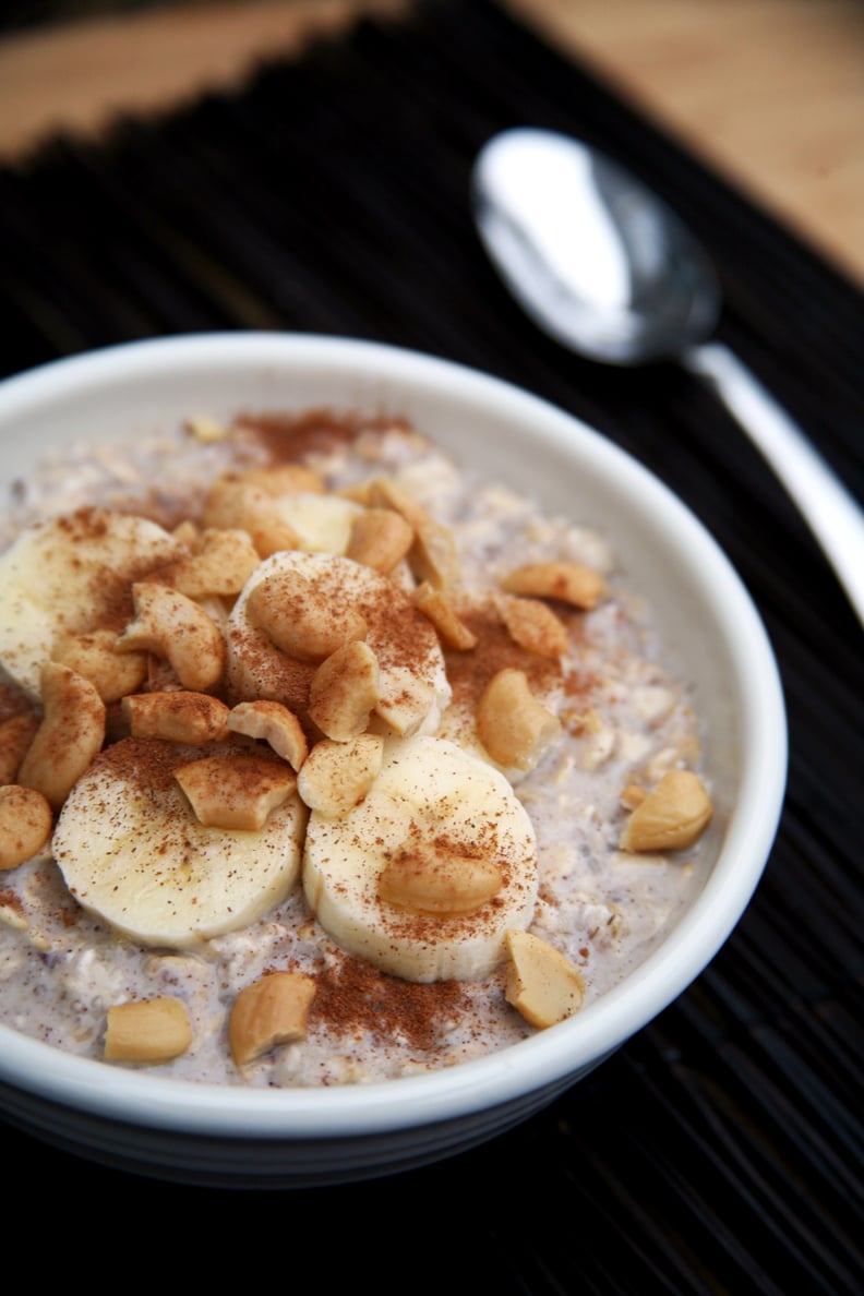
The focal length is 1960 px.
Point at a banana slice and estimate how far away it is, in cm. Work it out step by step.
Pixel: (167, 850)
Edge pixels: (61, 812), (287, 895)
Size in the image = √((287 - 61)² + (895 - 812)²) = 241 px
True size ≈ 2.9 cm
Depth = focal length × true size / size in the image = 1960 × 2.9 / 241 = 23.6 cm
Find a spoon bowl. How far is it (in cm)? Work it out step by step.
Pixel: (592, 250)
Edge pixels: (483, 150), (693, 344)
Size in the image = √((693 - 483)² + (344 - 150)²) = 286 px
True size ≈ 5.3 cm
Depth = focal length × true size / size in the image = 1960 × 5.3 / 286 = 36.3 cm
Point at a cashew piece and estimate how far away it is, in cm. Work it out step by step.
Pixel: (63, 734)
Edge pixels: (50, 804), (75, 673)
Size in the image = √((75 - 50)² + (804 - 673)²) = 133 px
True size ≈ 1.6 cm
Depth = focal length × true size / size in the image = 1960 × 1.6 / 133 = 23.6 cm
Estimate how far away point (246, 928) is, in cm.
23.5
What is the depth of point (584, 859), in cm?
24.9
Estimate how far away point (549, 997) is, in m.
0.230
